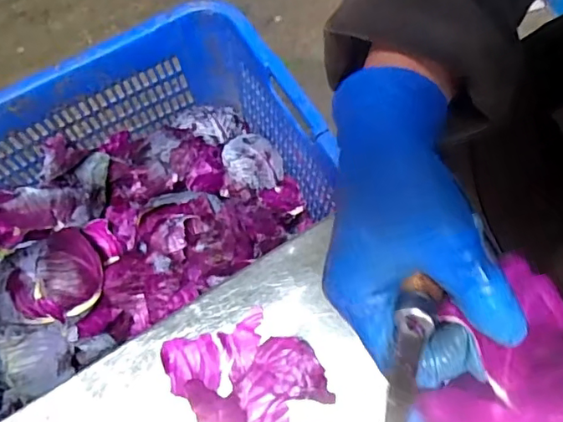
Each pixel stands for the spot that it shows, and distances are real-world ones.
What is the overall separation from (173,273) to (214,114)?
30.1cm

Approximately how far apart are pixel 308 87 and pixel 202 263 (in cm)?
70.8

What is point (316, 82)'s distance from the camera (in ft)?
4.376

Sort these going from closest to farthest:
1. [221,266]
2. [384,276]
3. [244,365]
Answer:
[384,276], [244,365], [221,266]

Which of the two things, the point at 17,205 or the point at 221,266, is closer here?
the point at 221,266

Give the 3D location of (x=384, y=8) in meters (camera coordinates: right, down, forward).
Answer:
(0.050, -0.098, 0.262)

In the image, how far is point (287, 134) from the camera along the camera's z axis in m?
0.810

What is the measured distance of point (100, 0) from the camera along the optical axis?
161.6 centimetres

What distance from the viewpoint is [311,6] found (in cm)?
153.0

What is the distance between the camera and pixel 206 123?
3.054ft

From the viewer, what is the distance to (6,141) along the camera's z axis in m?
0.849

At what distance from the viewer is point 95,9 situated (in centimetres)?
160.8

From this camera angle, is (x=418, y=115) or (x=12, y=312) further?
(x=12, y=312)

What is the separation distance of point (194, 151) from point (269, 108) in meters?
0.131

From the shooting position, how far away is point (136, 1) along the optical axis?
1.648m

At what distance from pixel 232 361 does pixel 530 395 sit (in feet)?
0.765

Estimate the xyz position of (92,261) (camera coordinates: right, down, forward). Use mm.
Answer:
(-276, 73, 827)

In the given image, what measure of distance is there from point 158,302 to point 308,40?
0.962 metres

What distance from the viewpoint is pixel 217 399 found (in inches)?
15.43

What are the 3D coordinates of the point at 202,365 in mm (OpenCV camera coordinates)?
(-56, 111, 403)

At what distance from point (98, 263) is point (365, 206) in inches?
25.91

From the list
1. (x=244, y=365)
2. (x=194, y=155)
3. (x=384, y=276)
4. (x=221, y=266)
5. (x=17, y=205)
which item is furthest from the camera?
(x=17, y=205)
